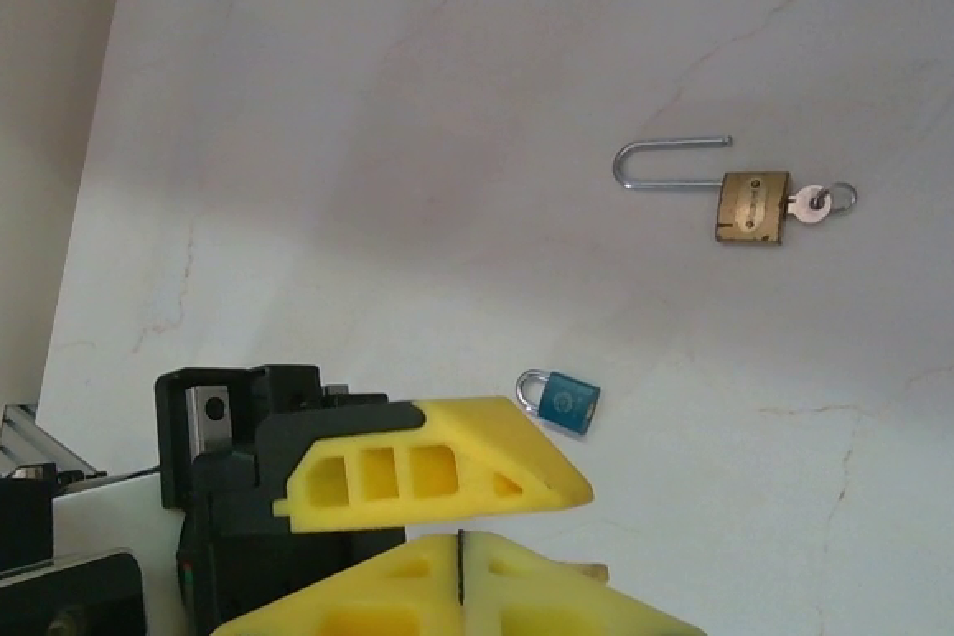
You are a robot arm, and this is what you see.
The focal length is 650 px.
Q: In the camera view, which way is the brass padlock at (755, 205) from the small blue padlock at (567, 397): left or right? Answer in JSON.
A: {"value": "right"}
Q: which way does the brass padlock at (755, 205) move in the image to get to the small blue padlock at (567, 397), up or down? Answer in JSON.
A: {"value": "down"}
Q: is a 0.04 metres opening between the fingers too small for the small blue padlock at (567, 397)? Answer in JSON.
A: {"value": false}
